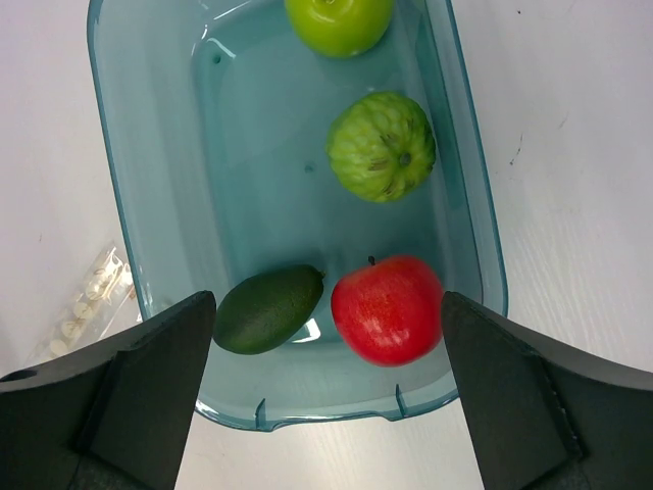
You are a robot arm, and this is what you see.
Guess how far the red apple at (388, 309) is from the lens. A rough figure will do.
10 in
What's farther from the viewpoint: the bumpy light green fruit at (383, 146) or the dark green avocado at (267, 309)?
The dark green avocado
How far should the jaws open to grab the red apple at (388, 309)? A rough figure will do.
3 in
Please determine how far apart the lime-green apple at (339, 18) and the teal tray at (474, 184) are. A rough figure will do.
6 in
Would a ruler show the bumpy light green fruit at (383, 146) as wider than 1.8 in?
Yes
